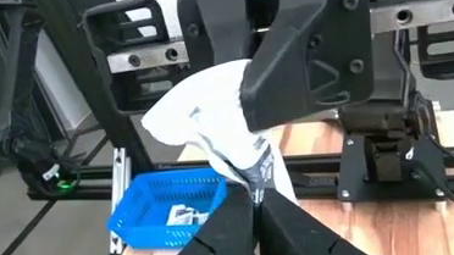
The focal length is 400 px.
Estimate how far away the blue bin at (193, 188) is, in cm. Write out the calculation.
Real size ≈ 13.9 cm
Opposite edges: (132, 245), (196, 168)
Size in the image = √((196 - 132)² + (245 - 168)²) = 100 px
Depth = focal length × real size / size in the image = 400 × 13.9 / 100 = 55.6 cm
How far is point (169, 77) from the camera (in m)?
0.20
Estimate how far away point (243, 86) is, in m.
0.11
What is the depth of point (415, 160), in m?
0.48
